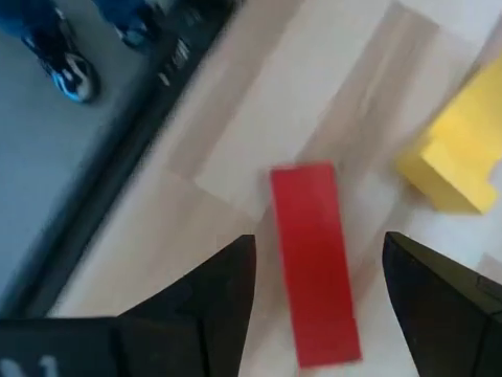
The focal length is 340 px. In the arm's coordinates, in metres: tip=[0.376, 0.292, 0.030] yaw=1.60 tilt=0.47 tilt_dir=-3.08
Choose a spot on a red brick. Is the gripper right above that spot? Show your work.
Red brick: pixel (314, 266)
Spot straight below the gripper: (316, 245)
Error right in the picture ~ -0.001 m
Error up in the picture ~ -0.008 m
Picture right, in the arm's axes = (cos(yaw), sin(yaw)) = (cos(1.60), sin(1.60)) = (-0.029, 1.000)
Picture up, in the arm's axes = (-sin(yaw), cos(yaw)) = (-1.000, -0.029)
Move = error right * picture right + error up * picture up = -0.001 * (-0.029, 1.000) + (-0.008) * (-1.000, -0.029) = (0.008, -0.001) m
Target = tip + move = (0.376, 0.292) + (0.008, -0.001) = (0.384, 0.291) m
Distance to move = sqrt(0.008**2 + (-0.001)**2) = 0.008 m
Lined up (within 0.02 m)? 0.008 < 0.02, so yes
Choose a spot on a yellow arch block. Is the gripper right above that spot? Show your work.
Yellow arch block: pixel (493, 115)
Spot straight below the gripper: (316, 245)
Error right in the picture ~ 0.068 m
Error up in the picture ~ 0.050 m
Picture right, in the arm's axes = (cos(yaw), sin(yaw)) = (cos(1.60), sin(1.60)) = (-0.029, 1.000)
Picture up, in the arm's axes = (-sin(yaw), cos(yaw)) = (-1.000, -0.029)
Move = error right * picture right + error up * picture up = 0.068 * (-0.029, 1.000) + 0.050 * (-1.000, -0.029) = (-0.052, 0.067) m
Target = tip + move = (0.376, 0.292) + (-0.052, 0.067) = (0.324, 0.359) m
Distance to move = sqrt((-0.052)**2 + 0.067**2) = 0.085 m
Lined up (within 0.02 m)? 0.085 >= 0.02, so no
